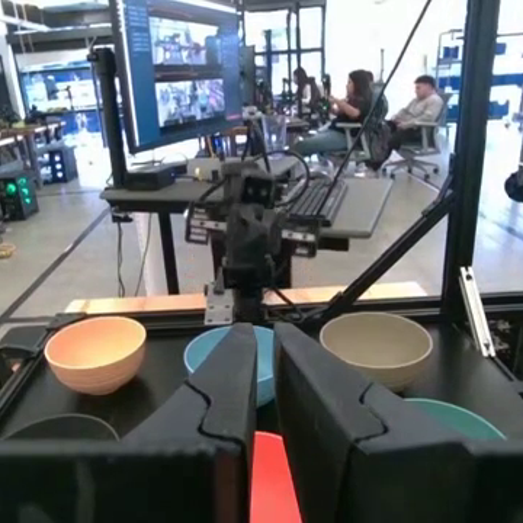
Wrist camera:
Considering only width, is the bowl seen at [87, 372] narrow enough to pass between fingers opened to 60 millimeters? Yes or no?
no
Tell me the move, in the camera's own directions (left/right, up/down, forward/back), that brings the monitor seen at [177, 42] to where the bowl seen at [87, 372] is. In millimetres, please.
left: 57 millimeters; down: 817 millimeters; back: 736 millimeters
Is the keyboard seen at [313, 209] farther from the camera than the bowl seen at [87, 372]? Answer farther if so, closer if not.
farther
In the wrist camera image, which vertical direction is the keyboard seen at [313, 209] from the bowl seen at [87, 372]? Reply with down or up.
up
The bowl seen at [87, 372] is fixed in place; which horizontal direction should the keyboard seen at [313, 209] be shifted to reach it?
left
